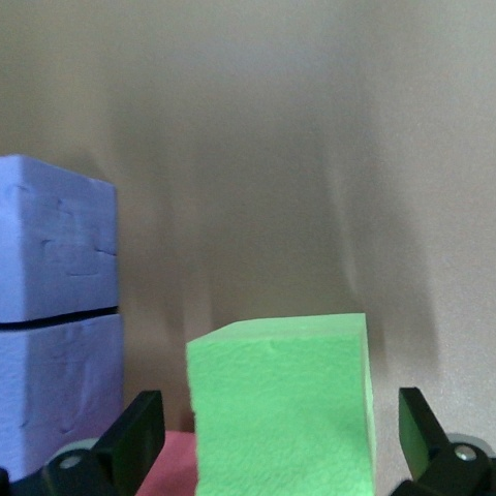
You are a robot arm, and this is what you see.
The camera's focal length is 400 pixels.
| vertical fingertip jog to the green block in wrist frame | 17 mm up. |
